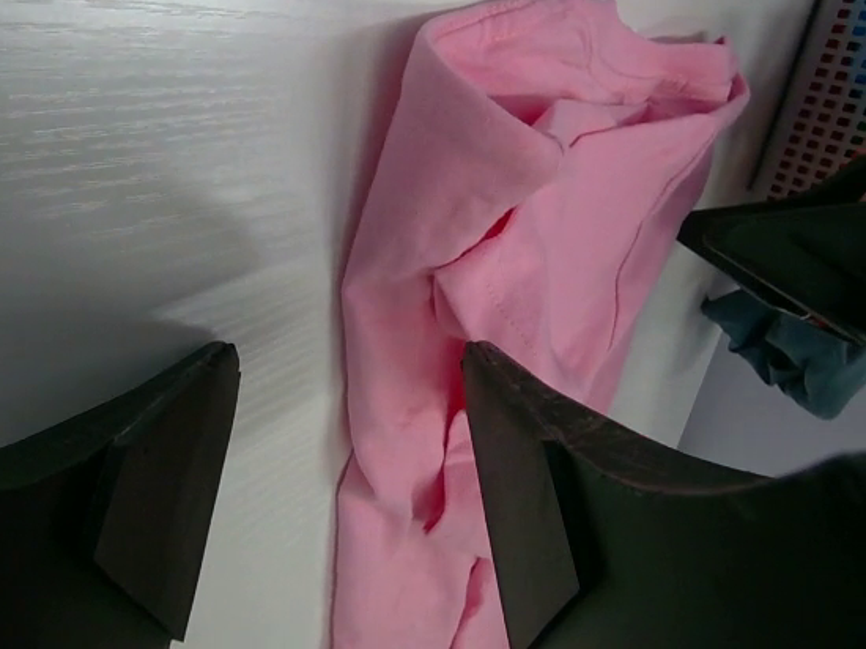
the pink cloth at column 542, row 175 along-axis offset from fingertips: 0.029 m.
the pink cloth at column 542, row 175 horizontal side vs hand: Right.
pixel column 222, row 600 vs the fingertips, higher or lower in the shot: Lower.
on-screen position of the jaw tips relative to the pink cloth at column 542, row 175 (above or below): Below.
